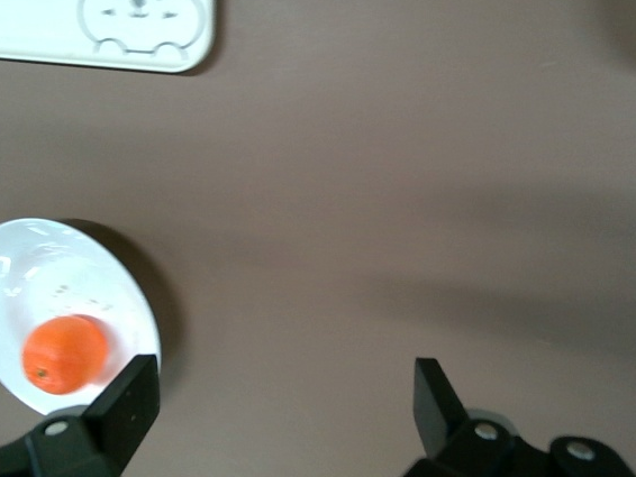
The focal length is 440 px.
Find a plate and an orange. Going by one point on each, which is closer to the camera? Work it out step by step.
Plate: pixel (35, 269), depth ≈ 45.1 cm
Orange: pixel (64, 352), depth ≈ 40.6 cm
Compare the depths: 40.6 < 45.1
Answer: orange
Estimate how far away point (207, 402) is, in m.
0.449
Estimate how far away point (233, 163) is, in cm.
37.7
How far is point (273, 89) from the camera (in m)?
0.352
